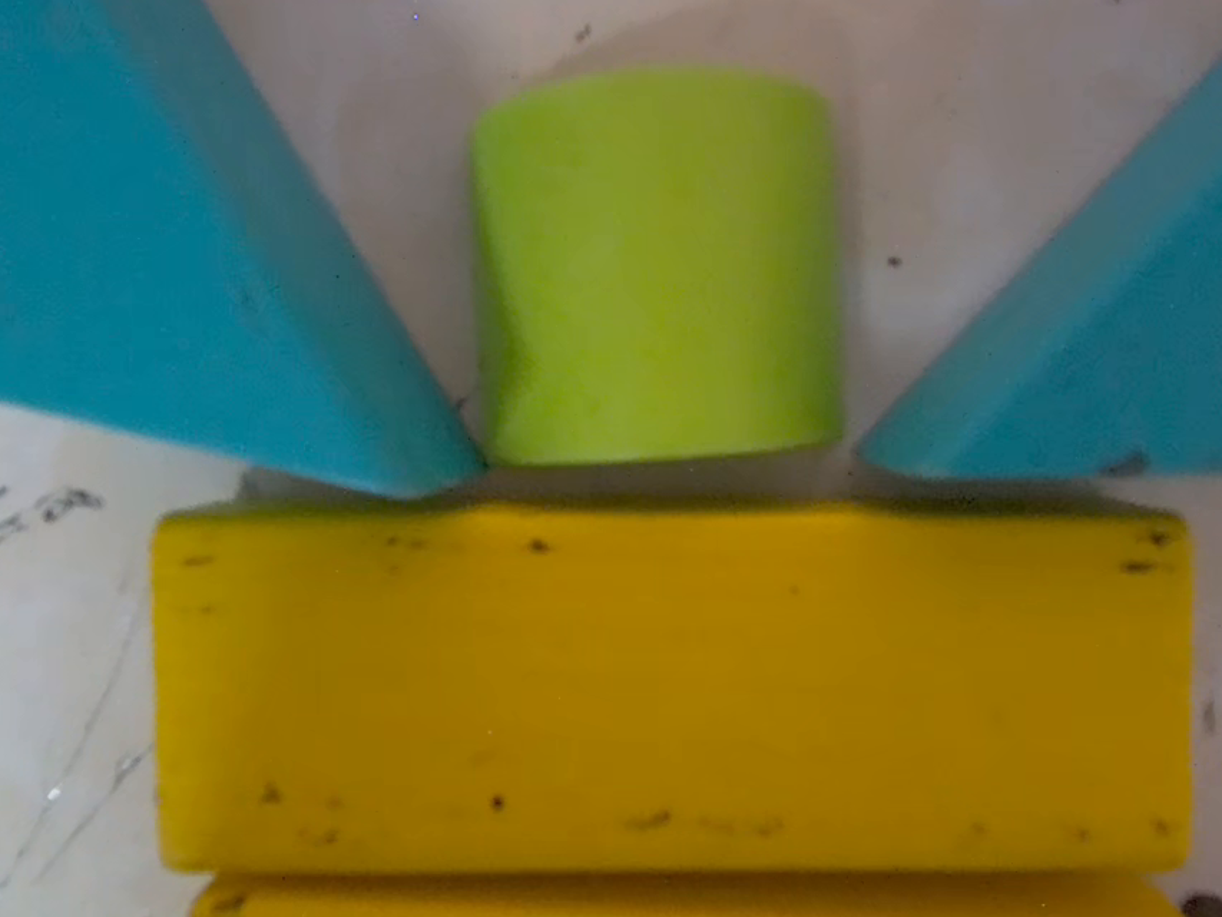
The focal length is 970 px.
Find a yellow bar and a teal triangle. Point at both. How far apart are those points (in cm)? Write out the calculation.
Yellow bar: pixel (492, 688), depth ≈ 8.4 cm
Teal triangle: pixel (119, 270), depth ≈ 6.9 cm
Offset across the image ≈ 4.0 cm
Depth offset = 8.4 - 6.9 = 1.5 cm
Distance = √(offset across the image² + depth offset²) = √(4.0² + 1.5²) = 4.3 cm
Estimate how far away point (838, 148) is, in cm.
9.7
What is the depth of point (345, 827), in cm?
8.4
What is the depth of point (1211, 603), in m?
0.10
